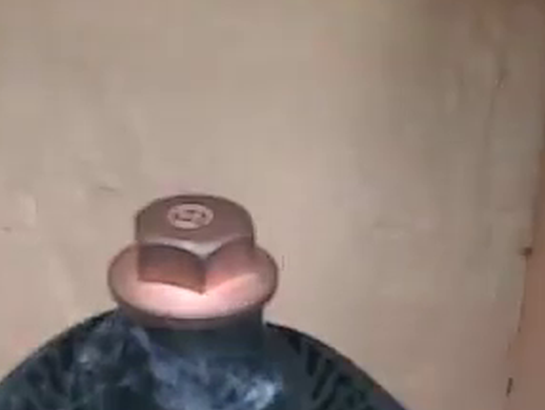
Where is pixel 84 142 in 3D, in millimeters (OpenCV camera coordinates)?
(-43, -14, 197)

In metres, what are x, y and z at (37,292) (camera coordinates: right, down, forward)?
(-0.051, 0.019, 0.190)

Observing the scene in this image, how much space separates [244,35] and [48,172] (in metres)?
0.06

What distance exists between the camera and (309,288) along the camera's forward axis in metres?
0.18

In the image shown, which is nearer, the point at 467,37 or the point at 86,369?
the point at 86,369

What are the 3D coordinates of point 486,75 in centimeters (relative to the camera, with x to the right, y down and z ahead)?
(4.8, -2.9, 19.1)

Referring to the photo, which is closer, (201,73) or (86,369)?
(86,369)

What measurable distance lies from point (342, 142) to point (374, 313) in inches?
1.52

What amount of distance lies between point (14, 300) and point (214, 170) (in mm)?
52

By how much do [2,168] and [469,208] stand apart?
105mm

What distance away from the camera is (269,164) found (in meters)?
0.19

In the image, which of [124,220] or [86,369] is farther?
[124,220]

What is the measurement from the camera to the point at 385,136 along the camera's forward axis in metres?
0.19

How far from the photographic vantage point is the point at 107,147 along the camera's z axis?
0.20 m

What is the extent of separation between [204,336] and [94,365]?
0.01m

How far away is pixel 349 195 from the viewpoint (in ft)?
0.62

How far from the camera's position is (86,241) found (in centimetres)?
19.2

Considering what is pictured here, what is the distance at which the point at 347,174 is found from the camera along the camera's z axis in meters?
0.19

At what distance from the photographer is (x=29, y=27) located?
201 mm

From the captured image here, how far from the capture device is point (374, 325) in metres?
0.18
